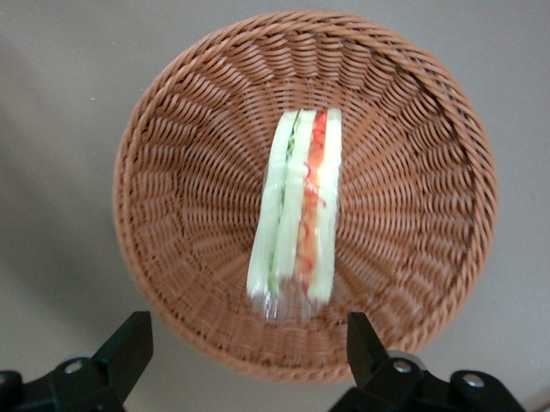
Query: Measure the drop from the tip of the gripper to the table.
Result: ~15.8 cm.
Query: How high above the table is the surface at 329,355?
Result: ~4.4 cm.
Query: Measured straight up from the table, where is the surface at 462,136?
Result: ~5.7 cm.
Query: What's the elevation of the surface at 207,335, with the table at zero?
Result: ~4.6 cm.
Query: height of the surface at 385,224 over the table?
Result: ~1.5 cm.
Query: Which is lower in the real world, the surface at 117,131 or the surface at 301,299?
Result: The surface at 117,131.
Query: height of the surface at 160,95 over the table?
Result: ~5.1 cm.
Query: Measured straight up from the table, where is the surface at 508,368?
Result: ~0.0 cm.
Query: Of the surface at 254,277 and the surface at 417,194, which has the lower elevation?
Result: The surface at 417,194.
